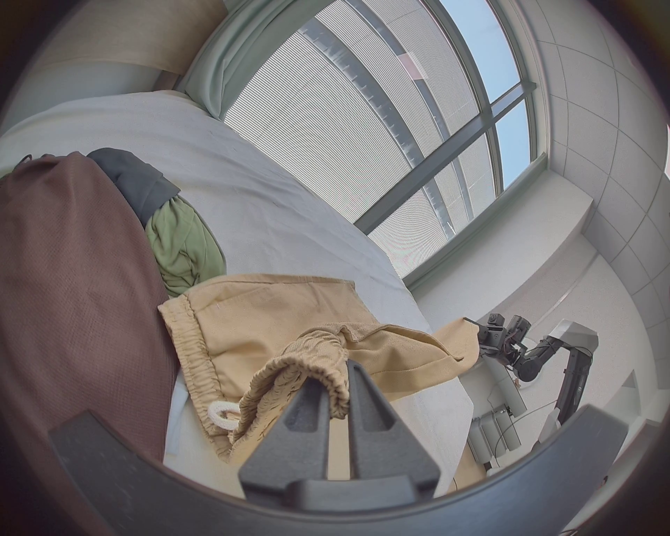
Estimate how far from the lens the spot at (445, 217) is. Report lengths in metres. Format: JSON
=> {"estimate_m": 1.642}
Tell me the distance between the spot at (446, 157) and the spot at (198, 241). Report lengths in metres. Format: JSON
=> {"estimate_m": 1.677}
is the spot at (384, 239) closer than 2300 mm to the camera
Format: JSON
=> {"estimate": true}
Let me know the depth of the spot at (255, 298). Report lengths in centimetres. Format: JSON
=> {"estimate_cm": 22.6}
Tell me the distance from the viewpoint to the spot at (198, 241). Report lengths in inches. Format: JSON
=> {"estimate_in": 7.5}
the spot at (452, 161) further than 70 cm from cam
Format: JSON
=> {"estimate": true}
